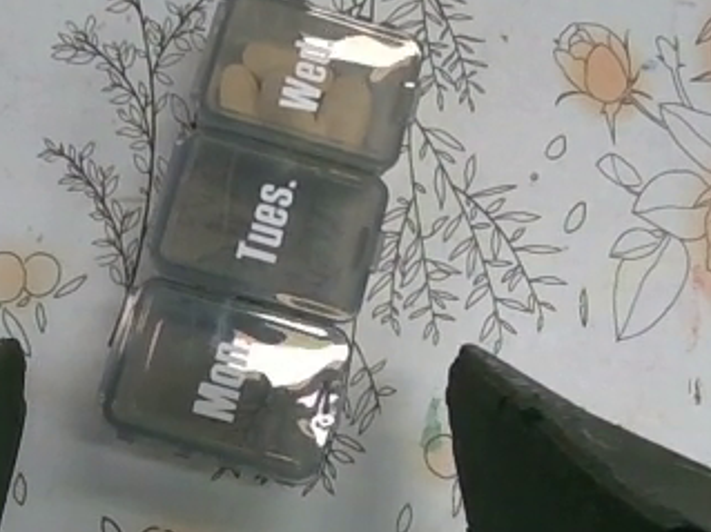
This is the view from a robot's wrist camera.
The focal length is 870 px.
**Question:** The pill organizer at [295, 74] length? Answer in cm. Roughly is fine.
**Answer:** approximately 4cm

